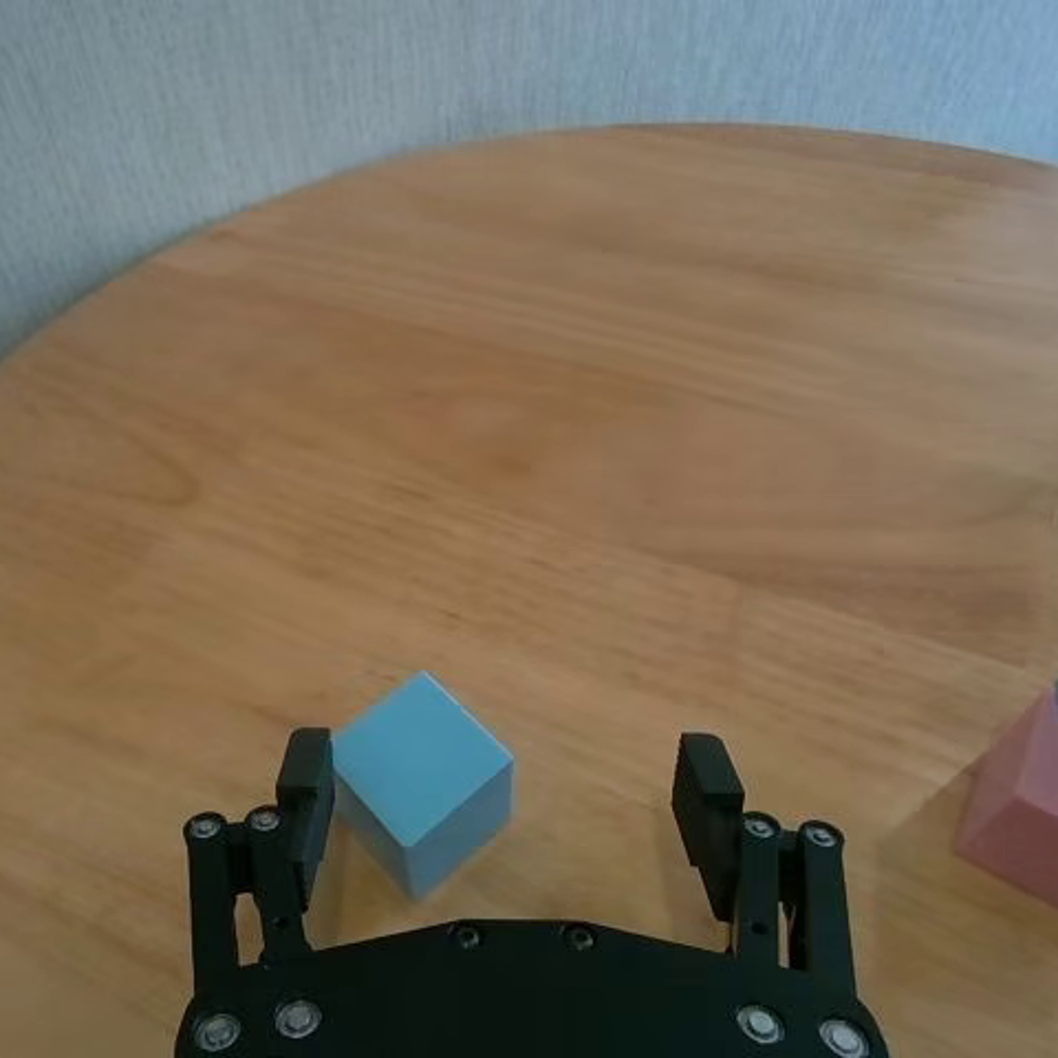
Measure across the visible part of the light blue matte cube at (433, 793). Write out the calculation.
Actual span: about 3.9 cm
Edges: (363, 713), (479, 846)
Apparent span = sqrt((479 - 363)^2 + (846 - 713)^2) = 176 px
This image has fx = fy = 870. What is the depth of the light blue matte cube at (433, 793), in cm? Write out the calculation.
Depth = focal length * actual span / apparent span = 870 * 3.9 / 176 = 19.3 cm
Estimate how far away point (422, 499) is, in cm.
27.0
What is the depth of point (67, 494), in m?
0.276
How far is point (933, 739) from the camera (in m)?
0.211
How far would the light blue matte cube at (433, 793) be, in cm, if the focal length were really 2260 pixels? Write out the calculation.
Depth = focal length * actual span / apparent span = 2260 * 3.9 / 176 = 50.1 cm
